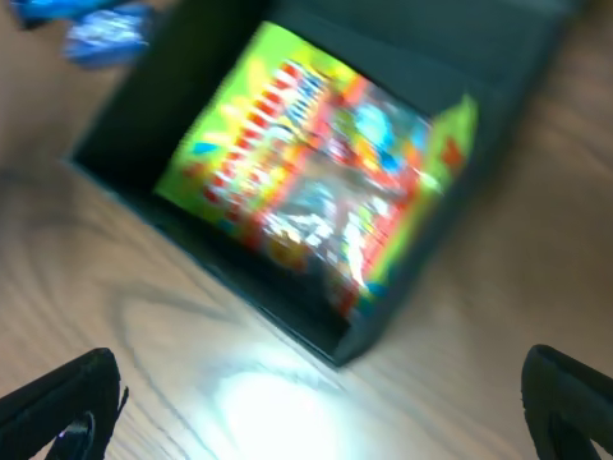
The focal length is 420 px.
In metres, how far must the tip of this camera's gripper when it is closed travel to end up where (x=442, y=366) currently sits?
0.162

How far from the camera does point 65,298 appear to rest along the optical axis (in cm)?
32.1

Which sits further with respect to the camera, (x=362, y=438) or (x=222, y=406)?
(x=222, y=406)

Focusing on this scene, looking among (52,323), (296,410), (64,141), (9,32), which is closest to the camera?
(296,410)

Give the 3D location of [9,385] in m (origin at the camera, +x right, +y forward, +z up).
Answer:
(-0.229, 0.321, -0.120)

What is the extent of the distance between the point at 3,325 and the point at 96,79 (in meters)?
0.216

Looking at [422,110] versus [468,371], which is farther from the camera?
[422,110]

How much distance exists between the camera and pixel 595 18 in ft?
0.798

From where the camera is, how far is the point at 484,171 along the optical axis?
24.6 cm

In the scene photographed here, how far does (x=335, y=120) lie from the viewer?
261 mm

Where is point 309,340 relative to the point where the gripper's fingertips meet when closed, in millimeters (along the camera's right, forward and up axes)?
(0, 84, -13)

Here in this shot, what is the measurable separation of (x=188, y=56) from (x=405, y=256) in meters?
0.197

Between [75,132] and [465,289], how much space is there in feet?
1.083

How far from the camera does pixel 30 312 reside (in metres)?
0.329

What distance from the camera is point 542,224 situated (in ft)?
0.757

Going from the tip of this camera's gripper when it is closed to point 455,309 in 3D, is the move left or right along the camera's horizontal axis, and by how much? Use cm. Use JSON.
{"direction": "right", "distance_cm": 8.4}

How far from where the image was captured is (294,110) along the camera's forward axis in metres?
0.271

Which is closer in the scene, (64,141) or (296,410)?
(296,410)

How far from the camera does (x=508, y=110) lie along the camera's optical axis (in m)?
0.186

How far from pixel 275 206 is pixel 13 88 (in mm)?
307

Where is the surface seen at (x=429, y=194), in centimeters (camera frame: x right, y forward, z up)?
(6.8, 22.6, 1.9)

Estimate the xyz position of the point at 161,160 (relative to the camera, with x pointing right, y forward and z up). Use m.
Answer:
(-0.102, 0.295, 0.049)

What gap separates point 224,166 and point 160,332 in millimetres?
124

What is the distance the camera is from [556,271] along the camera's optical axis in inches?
8.82

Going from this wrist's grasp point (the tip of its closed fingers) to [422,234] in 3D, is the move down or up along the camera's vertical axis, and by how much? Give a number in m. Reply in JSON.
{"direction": "up", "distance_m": 0.032}

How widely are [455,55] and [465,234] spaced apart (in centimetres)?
10.6

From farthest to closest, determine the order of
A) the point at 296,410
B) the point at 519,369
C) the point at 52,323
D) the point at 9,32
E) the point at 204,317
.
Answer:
the point at 9,32 → the point at 52,323 → the point at 204,317 → the point at 296,410 → the point at 519,369
